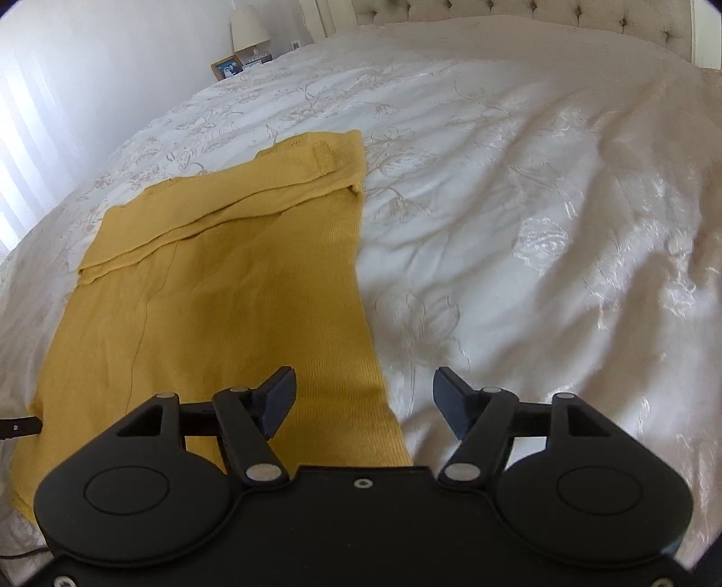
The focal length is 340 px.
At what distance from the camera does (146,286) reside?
0.28 m

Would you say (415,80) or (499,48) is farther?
(499,48)

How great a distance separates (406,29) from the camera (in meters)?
0.74

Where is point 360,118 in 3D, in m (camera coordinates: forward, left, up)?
(0.428, 0.008, 0.253)

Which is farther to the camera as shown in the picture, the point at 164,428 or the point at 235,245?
the point at 235,245

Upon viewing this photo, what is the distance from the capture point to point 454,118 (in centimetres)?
38.3

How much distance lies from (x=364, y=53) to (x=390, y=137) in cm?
54.8

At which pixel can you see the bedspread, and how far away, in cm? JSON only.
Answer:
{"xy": [518, 225], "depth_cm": 23.2}

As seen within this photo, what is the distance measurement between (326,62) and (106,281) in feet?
2.52

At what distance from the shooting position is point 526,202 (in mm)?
247

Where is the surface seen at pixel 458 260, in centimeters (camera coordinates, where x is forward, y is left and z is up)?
(22.8, -6.4, 2.6)

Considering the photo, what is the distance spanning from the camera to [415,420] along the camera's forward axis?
168mm

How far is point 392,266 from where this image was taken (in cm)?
24.4

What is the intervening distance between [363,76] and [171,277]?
478mm

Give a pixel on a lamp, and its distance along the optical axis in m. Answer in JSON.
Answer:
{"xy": [248, 30], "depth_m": 1.251}

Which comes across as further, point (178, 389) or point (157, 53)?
point (157, 53)

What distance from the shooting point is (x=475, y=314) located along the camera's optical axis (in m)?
0.20

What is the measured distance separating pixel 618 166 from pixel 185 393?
1.426 feet

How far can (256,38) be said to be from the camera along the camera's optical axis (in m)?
1.29

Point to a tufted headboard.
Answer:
(586,17)
